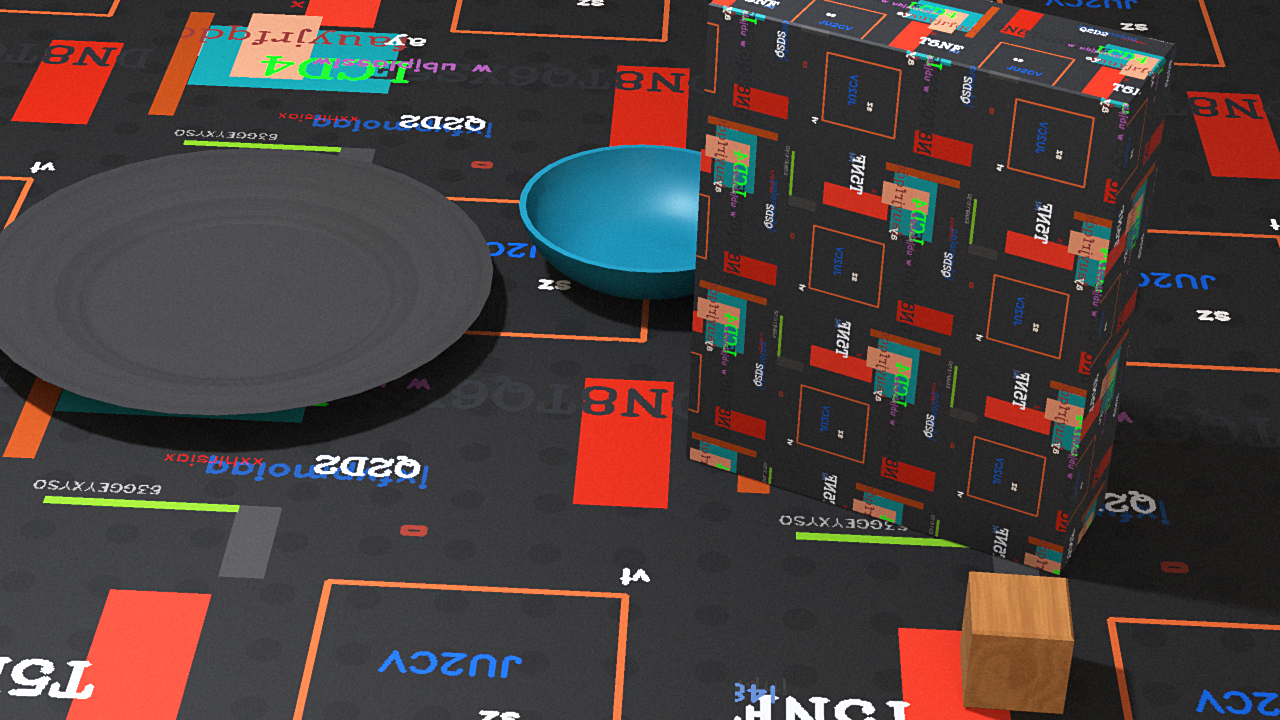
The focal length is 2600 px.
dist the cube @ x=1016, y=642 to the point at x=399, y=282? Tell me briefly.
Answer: As the crow flies, the cube @ x=1016, y=642 to the point at x=399, y=282 is 36.7 centimeters.
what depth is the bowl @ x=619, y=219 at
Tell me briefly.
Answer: The z-distance from the camera to the bowl @ x=619, y=219 is 122.0 centimeters.
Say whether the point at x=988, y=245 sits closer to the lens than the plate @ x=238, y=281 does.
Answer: yes
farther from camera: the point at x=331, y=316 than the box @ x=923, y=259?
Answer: yes
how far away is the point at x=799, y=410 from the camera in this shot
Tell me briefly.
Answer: The point at x=799, y=410 appears at a camera distance of 102.9 centimeters.
